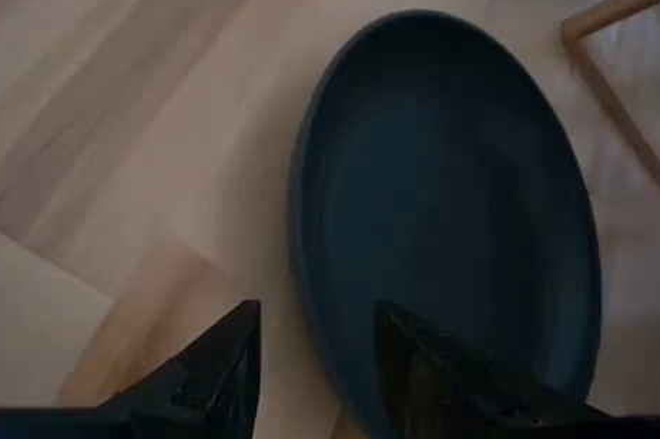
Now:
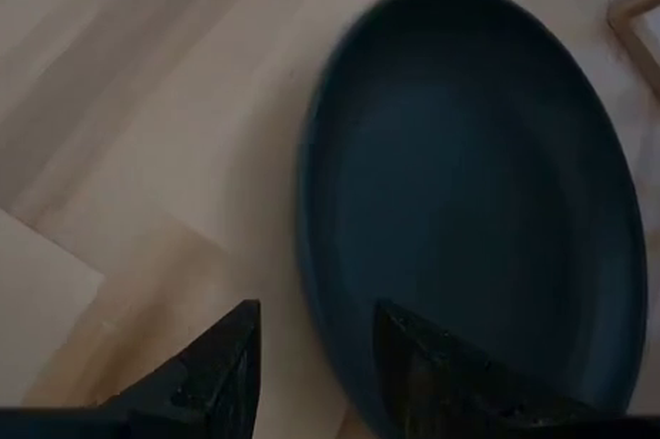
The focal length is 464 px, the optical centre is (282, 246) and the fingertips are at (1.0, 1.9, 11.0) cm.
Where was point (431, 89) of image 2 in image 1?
[408, 111]
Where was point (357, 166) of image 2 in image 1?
[342, 183]
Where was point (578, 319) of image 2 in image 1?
[542, 316]
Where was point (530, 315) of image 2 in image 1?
[501, 315]
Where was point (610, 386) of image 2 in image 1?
[574, 378]
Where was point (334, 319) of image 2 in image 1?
[325, 328]
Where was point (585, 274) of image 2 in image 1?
[547, 275]
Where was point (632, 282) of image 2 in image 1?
[589, 281]
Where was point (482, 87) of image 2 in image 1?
[453, 108]
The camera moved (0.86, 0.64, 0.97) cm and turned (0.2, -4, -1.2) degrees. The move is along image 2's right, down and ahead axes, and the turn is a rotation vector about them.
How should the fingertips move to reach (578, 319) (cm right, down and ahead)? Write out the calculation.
Match in image 1: (542, 316)
Lens distortion: small
With the camera's turn undone = (542, 316) rotated by (-0.2, 4, 1.2) degrees = (585, 327)
Parallax in y = 327 - 319 = 8 px, too small to triangulate
Depth by eye: about 21.2 cm
Right of the camera: about 13.7 cm
Down from the camera: about 3.4 cm
Offset = (right, down, depth) - fingertips = (13.7, 3.4, 21.2) - (1.0, 1.9, 11.0) = (12.7, 1.5, 10.2) cm
Between the fingers? no
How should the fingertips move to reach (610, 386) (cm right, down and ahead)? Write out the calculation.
Match in image 1: (574, 378)
Lens distortion: small
With the camera's turn undone = (574, 378) rotated by (-0.2, 4, 1.2) degrees = (619, 393)
Parallax in x = 619 - 610 = 9 px, too small to triangulate
Depth by eye: about 19.6 cm
Right of the camera: about 14.1 cm
Down from the camera: about 6.0 cm
Offset = (right, down, depth) - fingertips = (14.1, 6.0, 19.6) - (1.0, 1.9, 11.0) = (13.1, 4.1, 8.6) cm
Between the fingers? no
